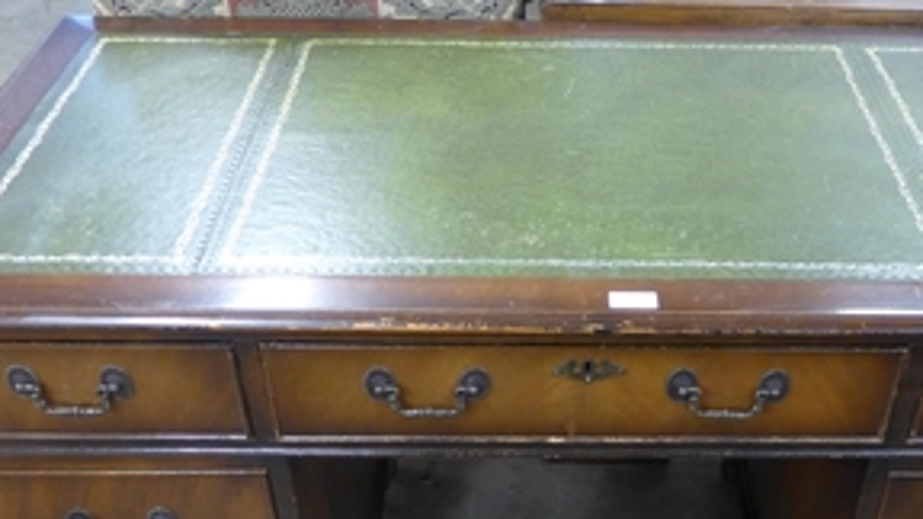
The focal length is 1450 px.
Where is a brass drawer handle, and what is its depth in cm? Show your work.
Position in the image: (72, 411)
Endpoints: (8, 382), (129, 395)
Apparent size = √((129 - 8)² + (395 - 382)²) = 122 px
Physical size ≈ 9.7 cm
Distance = focal length × physical size / apparent size = 1450 × 9.7 / 122 = 115.3 cm
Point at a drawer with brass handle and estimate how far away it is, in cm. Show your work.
Position in the image: (578, 392)
Endpoints: (270, 386), (892, 392)
Apparent size = √((892 - 270)² + (392 - 386)²) = 622 px
Physical size ≈ 50.5 cm
Distance = focal length × physical size / apparent size = 1450 × 50.5 / 622 = 117.7 cm
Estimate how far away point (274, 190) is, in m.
1.230
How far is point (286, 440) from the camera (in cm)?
120.8
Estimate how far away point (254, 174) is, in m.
1.247
